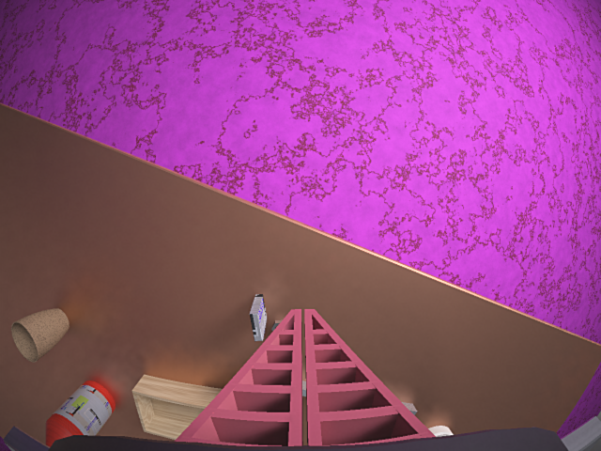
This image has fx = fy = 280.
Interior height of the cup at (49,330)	84 mm
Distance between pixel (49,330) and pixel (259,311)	309 mm
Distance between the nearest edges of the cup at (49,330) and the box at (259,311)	298 mm
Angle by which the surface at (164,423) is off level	89°
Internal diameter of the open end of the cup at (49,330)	58 mm
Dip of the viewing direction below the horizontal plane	84°
